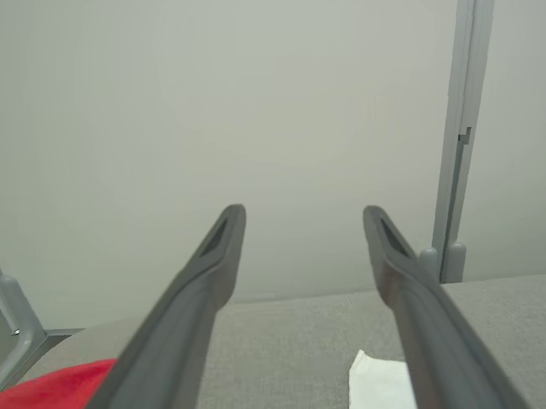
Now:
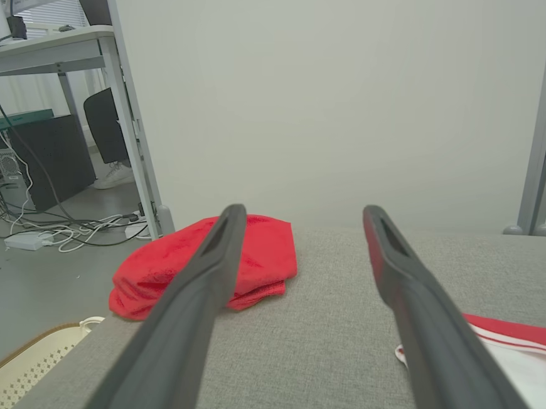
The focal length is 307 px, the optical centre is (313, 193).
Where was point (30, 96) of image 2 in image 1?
out of view
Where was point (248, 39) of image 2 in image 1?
[89, 53]
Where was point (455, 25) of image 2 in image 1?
[353, 39]
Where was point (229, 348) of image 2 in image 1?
out of view
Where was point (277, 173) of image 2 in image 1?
[158, 221]
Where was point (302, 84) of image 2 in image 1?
[175, 110]
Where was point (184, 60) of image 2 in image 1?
out of view
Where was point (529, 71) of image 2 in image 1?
[434, 90]
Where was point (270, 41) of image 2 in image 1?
[122, 55]
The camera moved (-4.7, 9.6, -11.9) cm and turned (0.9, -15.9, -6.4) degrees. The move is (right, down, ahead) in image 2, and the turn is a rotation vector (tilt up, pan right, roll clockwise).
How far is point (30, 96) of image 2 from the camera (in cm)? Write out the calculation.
Same point in image 1: out of view, so can't triangulate
Depth by eye ≈ 256.9 cm
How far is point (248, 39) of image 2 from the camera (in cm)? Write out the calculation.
Same point in image 1: (89, 53)
Lens distortion: too large to triangulate
Depth by eye ≈ 71.1 cm
